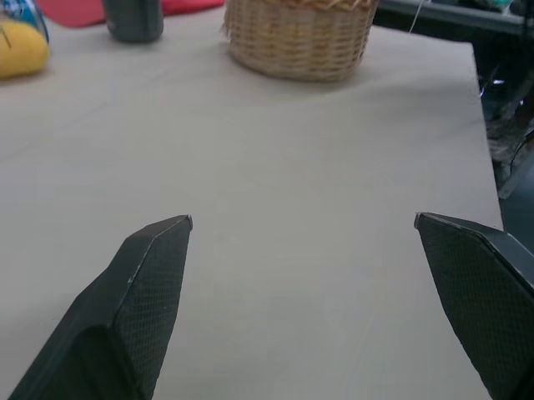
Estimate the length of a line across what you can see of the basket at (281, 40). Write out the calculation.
Physical span ≈ 17.0 cm
Endpoints: (230, 40), (366, 40)
Span in the image = 366 - 230 = 136 px
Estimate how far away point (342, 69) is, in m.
0.41
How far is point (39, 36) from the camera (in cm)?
34.0
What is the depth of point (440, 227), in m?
0.09
